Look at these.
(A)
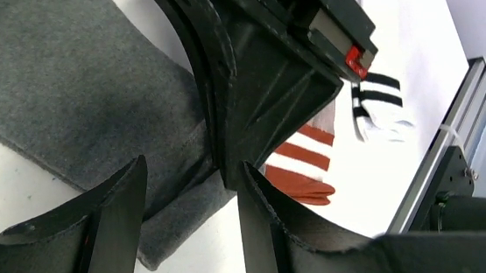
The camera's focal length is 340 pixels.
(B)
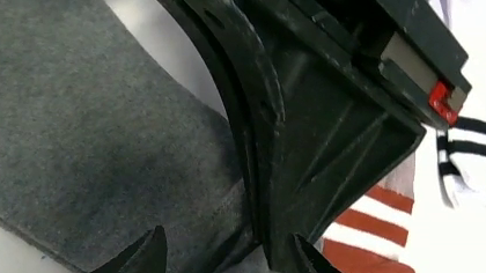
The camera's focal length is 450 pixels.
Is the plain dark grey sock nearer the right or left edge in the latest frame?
left
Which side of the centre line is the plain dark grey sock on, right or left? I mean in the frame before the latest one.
left
